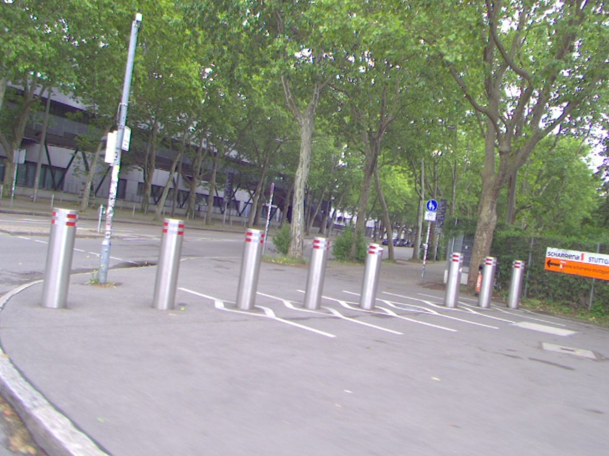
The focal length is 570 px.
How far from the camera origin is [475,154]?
192ft

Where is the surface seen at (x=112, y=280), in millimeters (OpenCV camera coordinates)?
(-3798, 1002, 11300)

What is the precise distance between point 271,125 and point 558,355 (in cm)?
4088

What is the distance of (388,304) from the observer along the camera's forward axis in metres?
12.7

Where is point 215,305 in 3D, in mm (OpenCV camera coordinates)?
(-1504, 1275, 9686)

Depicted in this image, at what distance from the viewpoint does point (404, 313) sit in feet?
37.6

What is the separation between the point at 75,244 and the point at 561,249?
1504cm

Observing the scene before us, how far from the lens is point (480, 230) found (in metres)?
19.4

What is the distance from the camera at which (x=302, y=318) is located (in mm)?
9221

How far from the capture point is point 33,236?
18.1 metres

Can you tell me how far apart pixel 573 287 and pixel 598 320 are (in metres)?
2.38

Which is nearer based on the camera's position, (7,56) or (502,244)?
(502,244)

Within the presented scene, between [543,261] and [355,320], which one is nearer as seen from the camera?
[355,320]

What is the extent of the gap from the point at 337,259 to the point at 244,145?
119 ft

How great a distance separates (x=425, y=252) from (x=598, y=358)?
132 ft

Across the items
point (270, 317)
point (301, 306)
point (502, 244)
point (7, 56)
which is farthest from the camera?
point (7, 56)

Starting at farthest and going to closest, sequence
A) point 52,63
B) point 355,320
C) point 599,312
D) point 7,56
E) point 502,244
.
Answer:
point 52,63 > point 7,56 > point 502,244 > point 599,312 > point 355,320

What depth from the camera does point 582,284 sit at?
16978 mm

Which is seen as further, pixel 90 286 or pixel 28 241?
pixel 28 241

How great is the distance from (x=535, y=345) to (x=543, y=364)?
5.83 ft

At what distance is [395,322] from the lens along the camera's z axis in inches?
398

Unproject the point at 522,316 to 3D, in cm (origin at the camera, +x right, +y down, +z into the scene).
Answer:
(541, 211, 1379)

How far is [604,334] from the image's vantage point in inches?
484
